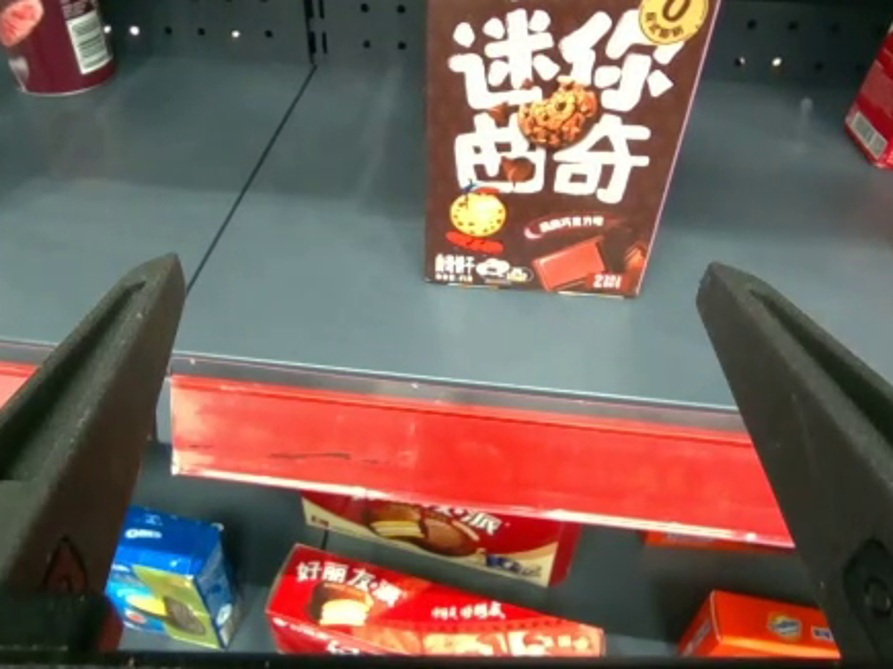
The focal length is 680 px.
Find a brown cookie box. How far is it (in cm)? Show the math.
Pixel: (579, 105)
Opposite edges: (428, 107), (687, 113)
Span in pixels = sqrt((687 - 428)^2 + (113 - 107)^2) = 259 px
Physical span: about 8.3 cm
Depth = focal length * physical span / span in pixels = 680 * 8.3 / 259 = 21.8 cm
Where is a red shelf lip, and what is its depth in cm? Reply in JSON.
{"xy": [569, 452], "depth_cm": 23.2}
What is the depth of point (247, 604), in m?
0.57
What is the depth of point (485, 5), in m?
0.20
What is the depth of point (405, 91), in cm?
41.1
